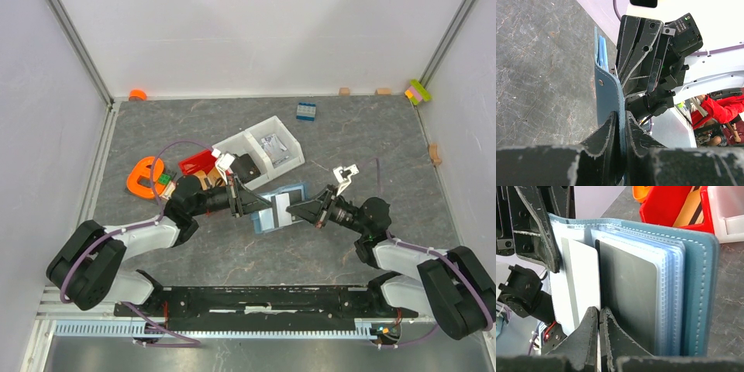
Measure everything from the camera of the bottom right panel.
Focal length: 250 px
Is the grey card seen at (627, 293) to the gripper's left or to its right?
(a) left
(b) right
b
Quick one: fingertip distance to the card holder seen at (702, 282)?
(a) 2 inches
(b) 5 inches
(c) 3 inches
c
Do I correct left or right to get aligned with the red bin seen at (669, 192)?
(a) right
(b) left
a
